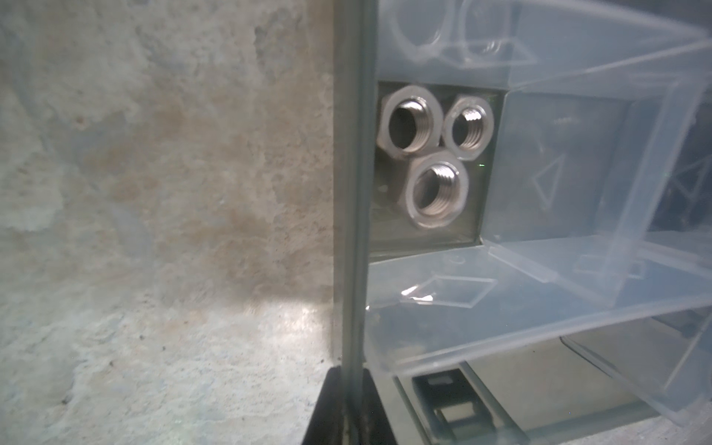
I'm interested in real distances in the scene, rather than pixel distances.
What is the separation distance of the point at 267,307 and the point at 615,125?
0.598 ft

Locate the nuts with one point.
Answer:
[439, 193]

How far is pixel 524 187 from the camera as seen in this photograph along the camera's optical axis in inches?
4.75

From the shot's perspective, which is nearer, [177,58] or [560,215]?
[177,58]

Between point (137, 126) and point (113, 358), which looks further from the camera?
point (113, 358)

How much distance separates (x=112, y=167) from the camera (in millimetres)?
86

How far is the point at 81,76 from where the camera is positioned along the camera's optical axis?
7.8 centimetres

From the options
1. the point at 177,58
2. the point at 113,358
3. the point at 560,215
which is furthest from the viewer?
the point at 560,215

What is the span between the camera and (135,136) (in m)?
0.09

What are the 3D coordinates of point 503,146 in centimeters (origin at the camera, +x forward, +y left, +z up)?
(11.3, -7.2, 3.8)

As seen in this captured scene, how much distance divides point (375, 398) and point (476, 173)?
9.7 centimetres

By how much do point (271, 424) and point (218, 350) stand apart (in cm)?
5.3

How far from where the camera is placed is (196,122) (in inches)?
3.45

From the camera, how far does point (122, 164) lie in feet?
0.28

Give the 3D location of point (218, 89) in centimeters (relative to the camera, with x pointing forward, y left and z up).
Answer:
(8.6, 4.3, 4.7)

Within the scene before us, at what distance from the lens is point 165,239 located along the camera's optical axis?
96 mm

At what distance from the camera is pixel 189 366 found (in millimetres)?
114

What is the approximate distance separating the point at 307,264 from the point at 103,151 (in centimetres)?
8.1
